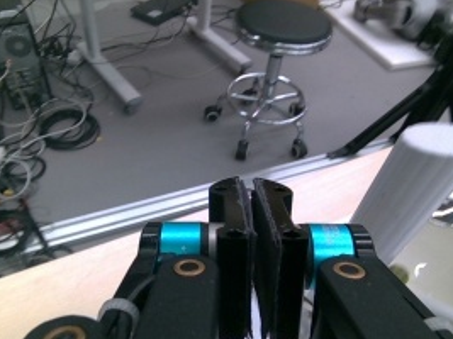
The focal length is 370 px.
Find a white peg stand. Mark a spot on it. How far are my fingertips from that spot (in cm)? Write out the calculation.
Where the fingertips would meet: pixel (243, 217), depth ≈ 11.4 cm
White peg stand: pixel (440, 148), depth ≈ 9.5 cm
Ahead = object depth − fingertip depth = 9.5 − 11.4 = -1.9 cm
Right of the fingertips ≈ 4.9 cm
Down from the fingertips ≈ -1.9 cm
Straight-line distance = √(ahead² + right² + down²) = √((-1.9)² + 4.9² + (-1.9)²) = 5.6 cm
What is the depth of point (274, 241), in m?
0.083
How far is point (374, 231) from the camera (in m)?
0.119
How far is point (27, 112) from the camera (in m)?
1.433
